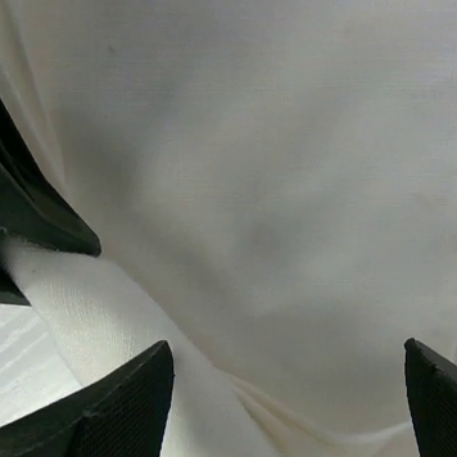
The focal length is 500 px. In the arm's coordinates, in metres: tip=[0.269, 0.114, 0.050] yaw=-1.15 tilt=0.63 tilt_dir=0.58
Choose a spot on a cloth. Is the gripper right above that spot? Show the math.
Cloth: pixel (279, 143)
Going straight down, the gripper lands at: (299, 305)
Gap right in the picture ~ -0.008 m
Gap up in the picture ~ 0.058 m
Picture right, in the arm's axes = (cos(yaw), sin(yaw)) = (cos(-1.15), sin(-1.15)) = (0.408, -0.913)
Picture up, in the arm's axes = (-sin(yaw), cos(yaw)) = (0.913, 0.408)
Move = gap right * picture right + gap up * picture up = -0.008 * (0.408, -0.913) + 0.058 * (0.913, 0.408) = (0.050, 0.031) m
New position = tip + move = (0.269, 0.114) + (0.050, 0.031) = (0.319, 0.145) m
Length of the move = sqrt(0.050**2 + 0.031**2) = 0.059 m
Lined up (within 0.02 m)? 0.059 >= 0.02, so no
